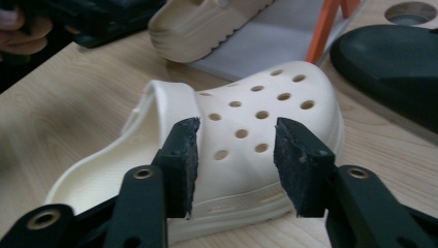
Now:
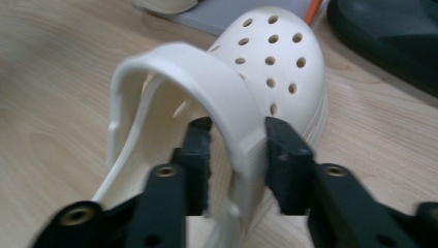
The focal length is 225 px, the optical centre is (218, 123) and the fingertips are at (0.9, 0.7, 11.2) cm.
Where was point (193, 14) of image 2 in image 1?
[206, 62]
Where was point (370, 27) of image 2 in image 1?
[371, 68]
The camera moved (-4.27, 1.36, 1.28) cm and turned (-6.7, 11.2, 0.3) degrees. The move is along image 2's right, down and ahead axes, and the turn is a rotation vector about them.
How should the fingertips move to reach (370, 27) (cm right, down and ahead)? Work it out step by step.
In image 1: (371, 68)
Lens distortion: small
With the camera's turn undone = (371, 68) rotated by (6.7, -11.2, -0.3) degrees = (317, 46)
Parallax in x = 317 - 370 = -53 px
Pixels from centre = 317 - 218 = 99 px
Depth = (focal length × move right - pixels from centre × move ahead) / parallax = (225 × (-4.27) - 99 × 1.28) / (-53) = (-960.75 - 126.72) / (-53) = -1087.47 / (-53) = 20.5 cm
Right of the camera = (x - centre x) × depth / focal length = (370 - 218) × 20.5 / 225 = 13.8 cm
Down from the camera = (y - centre y) × depth / focal length = (27 - 123) × 20.5 / 225 = -8.7 cm
Offset = (right, down, depth) - fingertips = (13.8, -8.7, 20.5) - (0.9, 0.7, 11.2) = (12.9, -9.4, 9.3) cm
Is that point where the fingertips would close? no
